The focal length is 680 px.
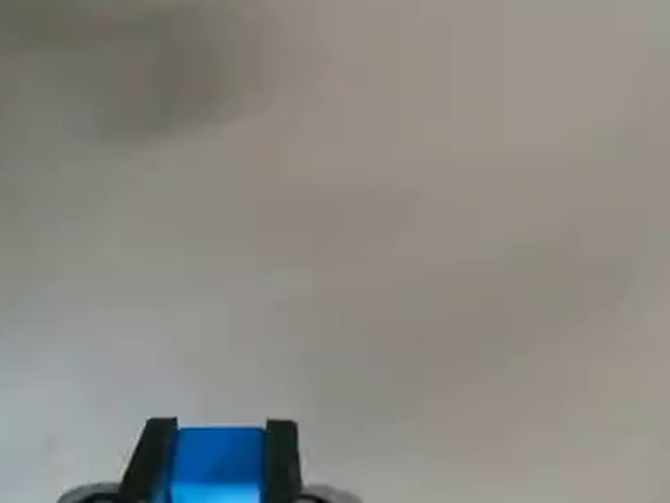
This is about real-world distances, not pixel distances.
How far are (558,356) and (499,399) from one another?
3.3 cm

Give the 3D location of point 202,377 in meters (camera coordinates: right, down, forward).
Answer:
(-0.049, 0.046, 0.244)

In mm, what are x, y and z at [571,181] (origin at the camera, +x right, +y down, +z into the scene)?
(92, -28, 275)

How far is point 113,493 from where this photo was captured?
11.2 cm

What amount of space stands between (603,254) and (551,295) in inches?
1.12

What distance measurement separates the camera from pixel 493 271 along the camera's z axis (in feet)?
0.915

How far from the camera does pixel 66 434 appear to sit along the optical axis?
0.744 feet

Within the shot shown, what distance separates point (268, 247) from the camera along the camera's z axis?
0.235 metres

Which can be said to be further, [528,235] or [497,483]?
[497,483]

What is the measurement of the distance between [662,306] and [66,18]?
0.283 m

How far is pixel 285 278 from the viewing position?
24.3 centimetres

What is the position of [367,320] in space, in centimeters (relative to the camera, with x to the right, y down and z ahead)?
(1.2, 2.7, 26.5)

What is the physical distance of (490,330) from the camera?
0.291 meters

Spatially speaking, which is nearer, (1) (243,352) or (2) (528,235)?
(1) (243,352)

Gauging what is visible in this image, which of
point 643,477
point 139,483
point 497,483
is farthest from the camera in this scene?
point 643,477

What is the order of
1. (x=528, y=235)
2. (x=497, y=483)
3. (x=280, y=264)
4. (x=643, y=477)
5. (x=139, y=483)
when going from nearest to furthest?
(x=139, y=483) < (x=280, y=264) < (x=528, y=235) < (x=497, y=483) < (x=643, y=477)

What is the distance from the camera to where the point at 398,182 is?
0.803 feet

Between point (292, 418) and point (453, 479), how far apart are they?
97 mm

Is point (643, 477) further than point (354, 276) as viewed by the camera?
Yes

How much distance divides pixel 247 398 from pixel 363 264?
67mm

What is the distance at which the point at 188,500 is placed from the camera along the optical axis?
0.132m

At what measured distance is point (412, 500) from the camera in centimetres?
31.6
